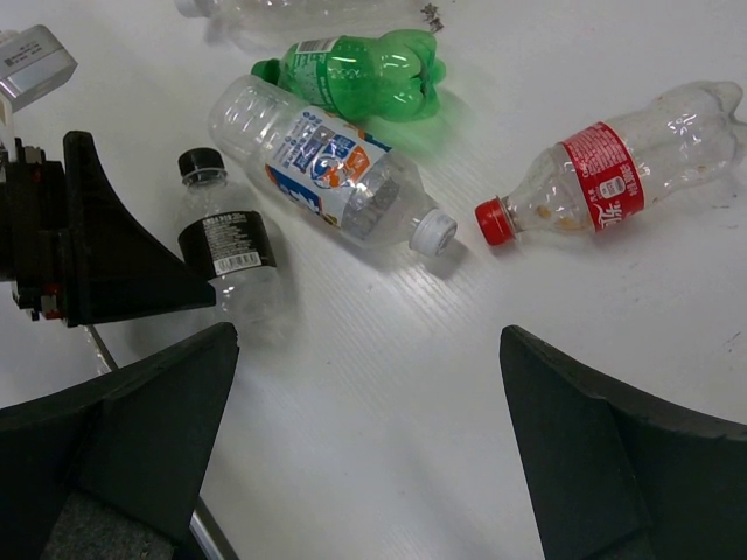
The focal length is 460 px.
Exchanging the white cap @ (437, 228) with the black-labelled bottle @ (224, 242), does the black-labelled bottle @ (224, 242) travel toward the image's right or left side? Right.
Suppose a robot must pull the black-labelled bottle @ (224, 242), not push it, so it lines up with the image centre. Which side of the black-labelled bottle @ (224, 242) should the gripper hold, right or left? Right.
